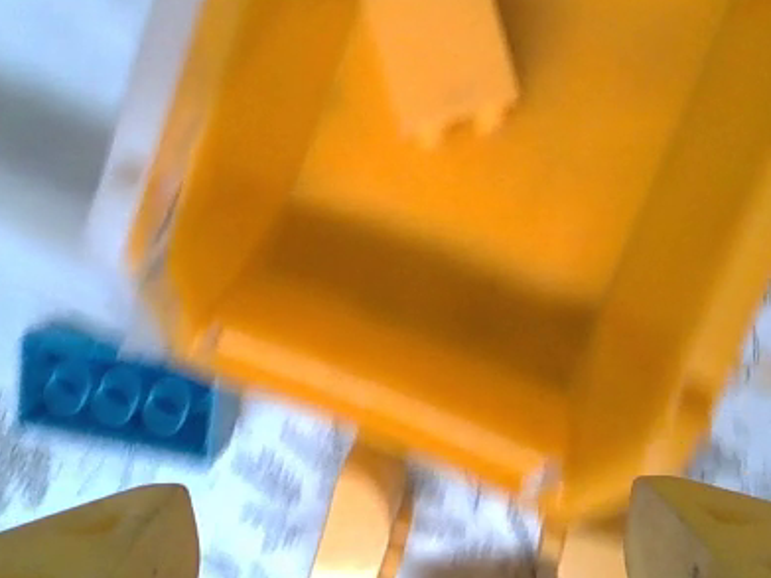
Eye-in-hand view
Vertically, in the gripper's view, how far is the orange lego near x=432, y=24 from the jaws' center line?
36 millimeters up.

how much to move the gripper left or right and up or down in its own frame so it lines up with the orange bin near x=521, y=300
35 millimeters to the right, 46 millimeters down.

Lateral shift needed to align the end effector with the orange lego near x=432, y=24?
7 millimeters to the right.

